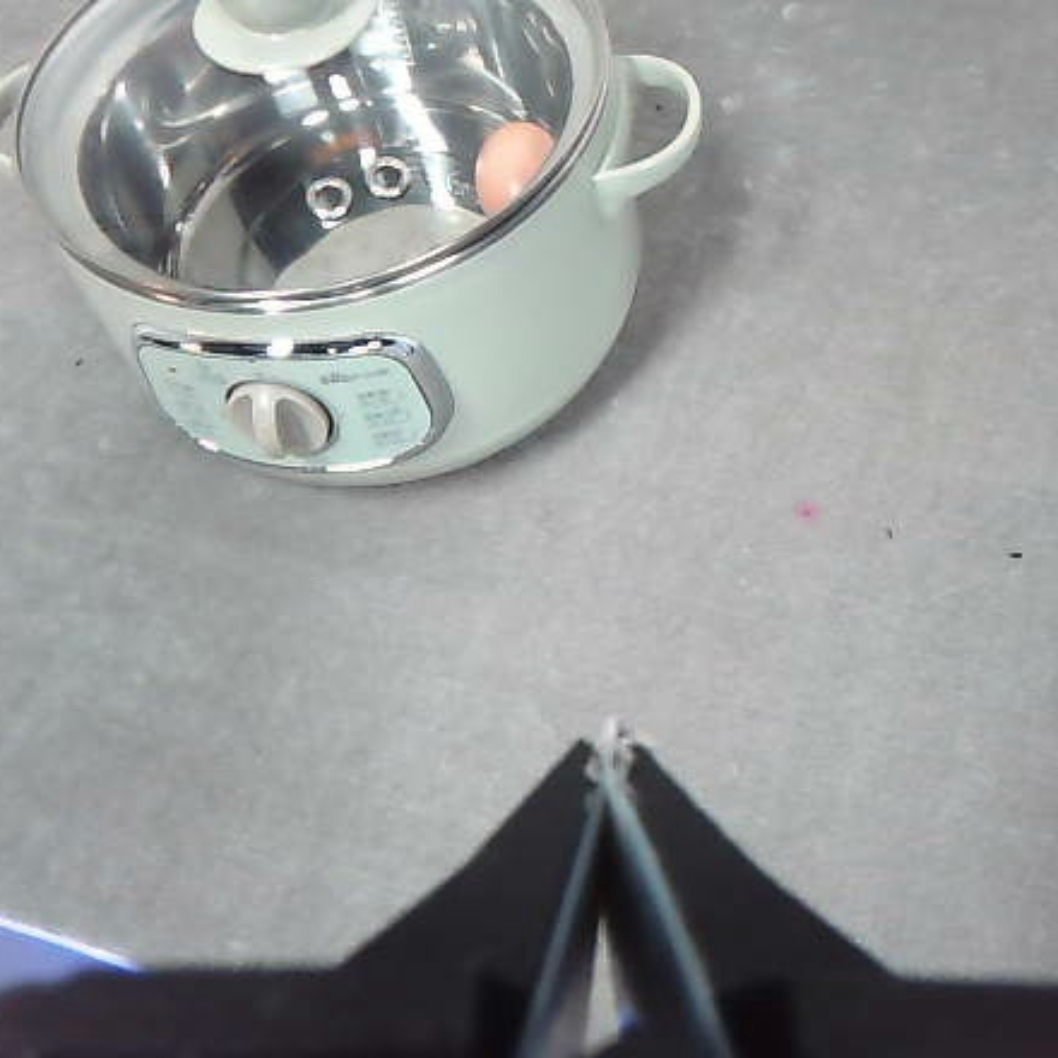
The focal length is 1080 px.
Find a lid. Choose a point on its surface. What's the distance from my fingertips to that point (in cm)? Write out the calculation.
Where the fingertips would meet: at (616, 763), depth ~ 13.4 cm
Lid: at (239, 143), depth ~ 49.8 cm
Forward = object depth - fingertip depth = 49.8 - 13.4 = 36.4 cm
Right of the fingertips ~ -17.3 cm
Down from the fingertips ~ -21.4 cm
Distance = sqrt(forward**2 + right**2 + down**2) = sqrt(36.4**2 + (-17.3)**2 + (-21.4)**2) = 45.6 cm
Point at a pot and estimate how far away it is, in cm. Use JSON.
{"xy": [340, 203], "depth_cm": 54.0}
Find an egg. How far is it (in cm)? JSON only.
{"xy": [515, 150], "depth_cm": 49.1}
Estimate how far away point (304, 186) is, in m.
0.529
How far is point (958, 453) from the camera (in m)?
0.484
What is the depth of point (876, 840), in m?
0.407
